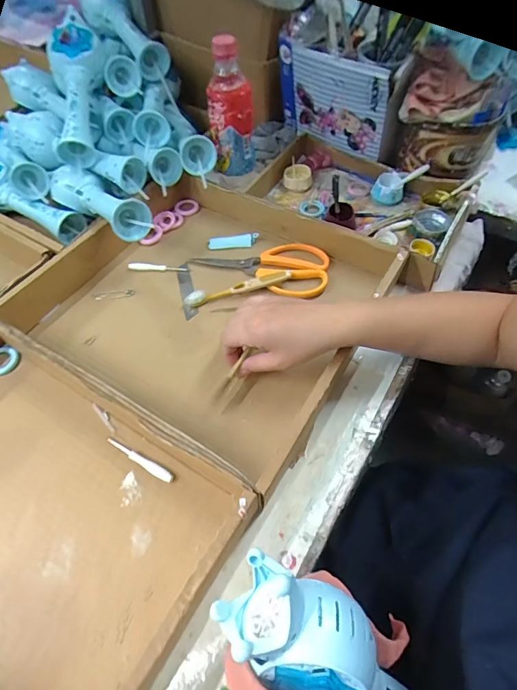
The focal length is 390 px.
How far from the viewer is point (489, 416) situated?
100.7 cm

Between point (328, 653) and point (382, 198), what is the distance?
22.59 inches

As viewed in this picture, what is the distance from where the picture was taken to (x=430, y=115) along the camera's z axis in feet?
1.73

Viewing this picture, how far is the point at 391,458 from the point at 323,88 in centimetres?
94.7

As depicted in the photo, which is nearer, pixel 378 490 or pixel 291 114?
pixel 378 490

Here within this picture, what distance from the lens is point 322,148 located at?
647 mm

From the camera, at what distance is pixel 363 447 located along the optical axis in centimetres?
40.2

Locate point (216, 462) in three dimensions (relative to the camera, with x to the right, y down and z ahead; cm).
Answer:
(-3.7, 10.2, 33.9)

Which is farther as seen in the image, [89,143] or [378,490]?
[89,143]

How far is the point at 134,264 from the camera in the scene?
53.6 centimetres

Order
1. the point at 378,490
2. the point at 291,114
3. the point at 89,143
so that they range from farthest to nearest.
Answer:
1. the point at 291,114
2. the point at 89,143
3. the point at 378,490

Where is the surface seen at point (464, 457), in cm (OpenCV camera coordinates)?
(58.9, 32.0, 111.5)

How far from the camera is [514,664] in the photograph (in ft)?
0.75

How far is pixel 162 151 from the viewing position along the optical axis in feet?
1.76

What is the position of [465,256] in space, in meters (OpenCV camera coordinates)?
(0.295, -0.125, 0.554)

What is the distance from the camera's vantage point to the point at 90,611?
1.056 feet

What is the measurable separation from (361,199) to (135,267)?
14.37 inches

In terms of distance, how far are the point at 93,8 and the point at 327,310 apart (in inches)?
24.90

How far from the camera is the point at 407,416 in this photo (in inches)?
46.14

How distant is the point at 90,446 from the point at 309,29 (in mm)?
605

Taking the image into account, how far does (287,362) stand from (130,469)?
0.618ft

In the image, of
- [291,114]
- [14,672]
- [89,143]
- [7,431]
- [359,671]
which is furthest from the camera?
[291,114]

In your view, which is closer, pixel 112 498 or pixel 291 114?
pixel 112 498
